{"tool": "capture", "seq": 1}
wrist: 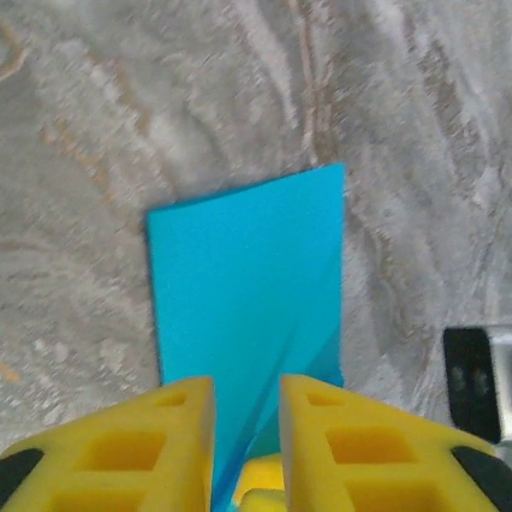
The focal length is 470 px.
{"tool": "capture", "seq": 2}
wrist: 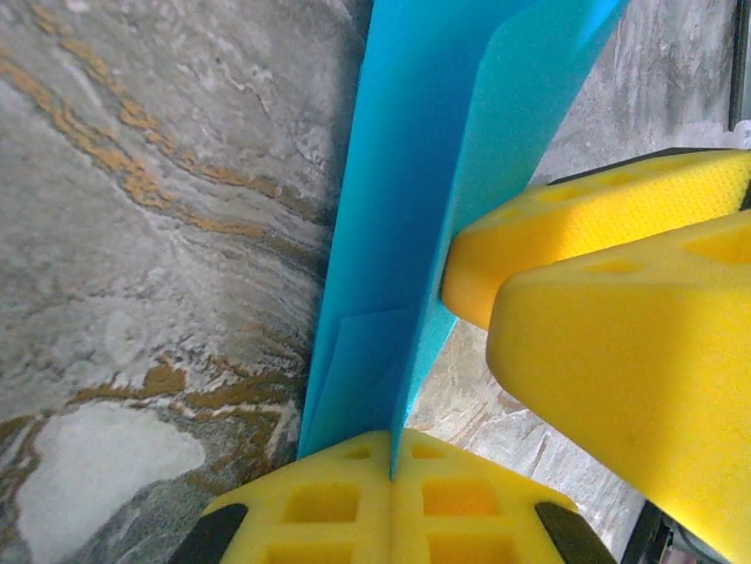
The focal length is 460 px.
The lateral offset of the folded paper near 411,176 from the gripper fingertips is 0.004 m to the right.
